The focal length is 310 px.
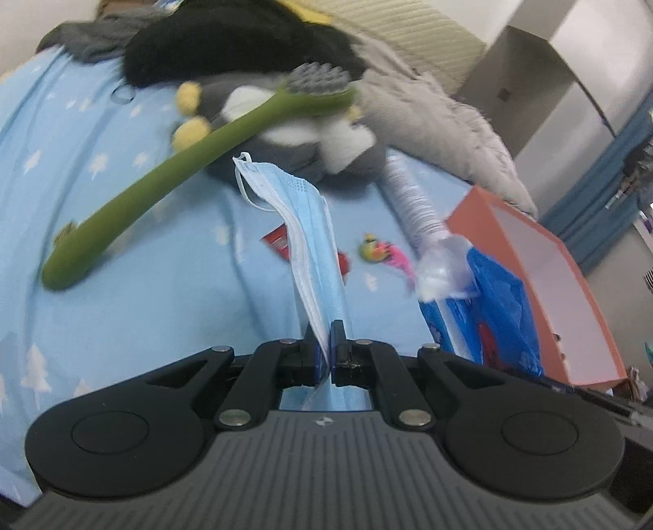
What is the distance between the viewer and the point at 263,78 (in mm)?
527

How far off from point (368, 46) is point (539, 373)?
3.597ft

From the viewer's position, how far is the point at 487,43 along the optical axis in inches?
57.87

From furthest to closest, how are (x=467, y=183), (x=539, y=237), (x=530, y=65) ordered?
(x=530, y=65) → (x=467, y=183) → (x=539, y=237)

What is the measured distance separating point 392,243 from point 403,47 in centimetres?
171.6

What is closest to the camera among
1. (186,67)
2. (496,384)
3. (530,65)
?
(496,384)

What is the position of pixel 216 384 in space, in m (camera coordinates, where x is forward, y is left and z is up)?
(0.078, 0.031, -0.036)

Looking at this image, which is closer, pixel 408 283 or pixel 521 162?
pixel 408 283

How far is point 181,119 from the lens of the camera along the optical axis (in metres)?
0.408

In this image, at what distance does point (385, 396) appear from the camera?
0.069 metres

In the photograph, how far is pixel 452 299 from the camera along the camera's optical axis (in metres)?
0.181

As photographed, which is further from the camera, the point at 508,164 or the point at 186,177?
the point at 508,164

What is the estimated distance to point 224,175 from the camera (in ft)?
1.066

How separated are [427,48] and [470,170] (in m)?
1.380

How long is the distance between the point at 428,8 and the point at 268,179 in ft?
6.519

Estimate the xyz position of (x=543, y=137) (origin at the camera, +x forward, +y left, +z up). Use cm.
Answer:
(152.7, -142.7, 78.6)

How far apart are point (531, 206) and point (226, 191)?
1.077 metres

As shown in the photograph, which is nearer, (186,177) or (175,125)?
(186,177)

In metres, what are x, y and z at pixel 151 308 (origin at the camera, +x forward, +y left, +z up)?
(0.227, 0.148, -0.044)

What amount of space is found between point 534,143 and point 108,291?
2203mm

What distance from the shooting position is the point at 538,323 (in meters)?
0.270

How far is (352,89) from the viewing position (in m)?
0.377

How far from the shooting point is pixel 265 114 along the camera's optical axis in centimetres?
31.9
